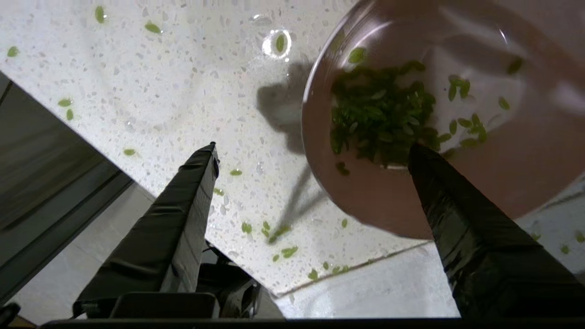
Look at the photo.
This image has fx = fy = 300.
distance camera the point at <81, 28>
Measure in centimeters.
Looks like 16.0 centimeters.

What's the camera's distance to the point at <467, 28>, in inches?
I'd estimate 5.4 inches.

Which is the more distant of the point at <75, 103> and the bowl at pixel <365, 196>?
The point at <75, 103>.

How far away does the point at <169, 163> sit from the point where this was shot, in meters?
The camera is 0.197 meters from the point at <169, 163>.

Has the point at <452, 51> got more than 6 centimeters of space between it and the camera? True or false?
true

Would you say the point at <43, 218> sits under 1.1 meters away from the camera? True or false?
true

